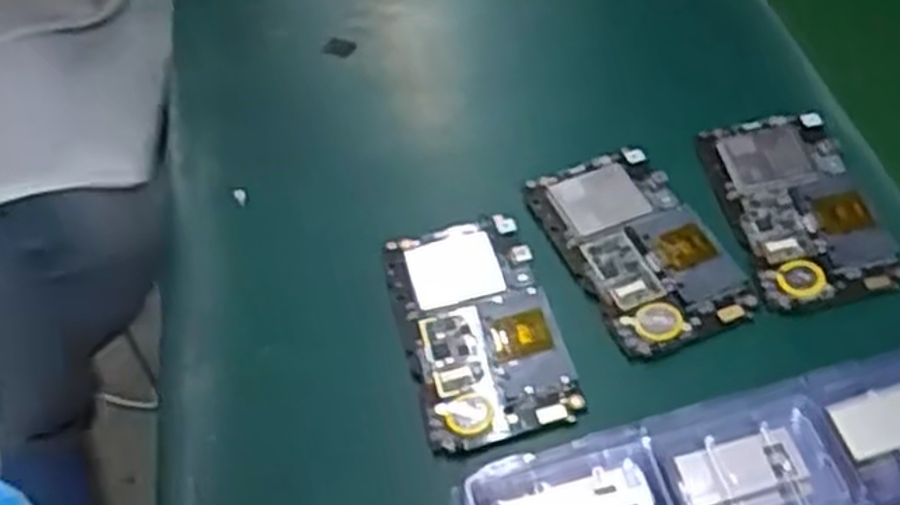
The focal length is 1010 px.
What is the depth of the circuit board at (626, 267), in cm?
47.8
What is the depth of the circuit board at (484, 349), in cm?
45.7
